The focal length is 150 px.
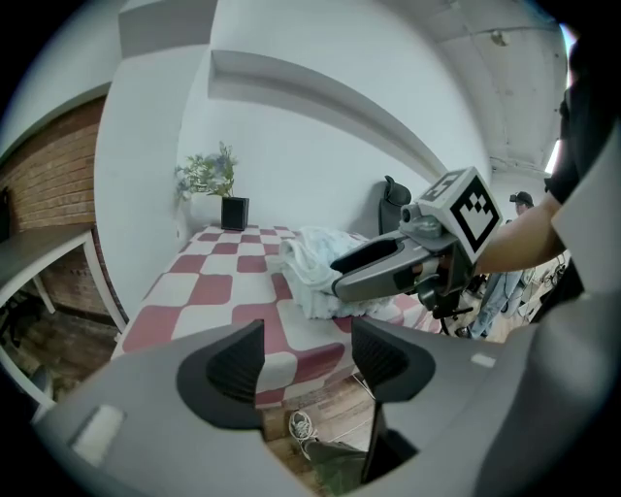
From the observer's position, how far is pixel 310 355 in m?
0.147

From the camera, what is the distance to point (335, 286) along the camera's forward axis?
0.146m

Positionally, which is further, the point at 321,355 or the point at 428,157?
the point at 428,157

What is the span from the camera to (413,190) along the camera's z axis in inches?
41.94

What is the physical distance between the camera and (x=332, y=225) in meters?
0.870

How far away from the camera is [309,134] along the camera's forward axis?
0.628 m

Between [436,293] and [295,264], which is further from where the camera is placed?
[295,264]

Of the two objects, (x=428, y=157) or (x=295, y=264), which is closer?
(x=295, y=264)

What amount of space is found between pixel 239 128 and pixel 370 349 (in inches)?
31.73

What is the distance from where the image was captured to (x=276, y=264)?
33.3cm

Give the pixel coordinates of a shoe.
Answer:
(302,423)

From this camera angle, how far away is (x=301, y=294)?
0.687 feet

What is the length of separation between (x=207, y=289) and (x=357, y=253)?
242 millimetres

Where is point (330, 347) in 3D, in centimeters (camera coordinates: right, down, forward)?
(2.5, 12.3, 15.8)

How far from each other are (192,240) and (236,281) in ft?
0.872

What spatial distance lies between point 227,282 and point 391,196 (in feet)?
3.129

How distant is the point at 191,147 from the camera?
437 millimetres

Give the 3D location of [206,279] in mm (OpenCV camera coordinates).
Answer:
(-189, 58, 230)
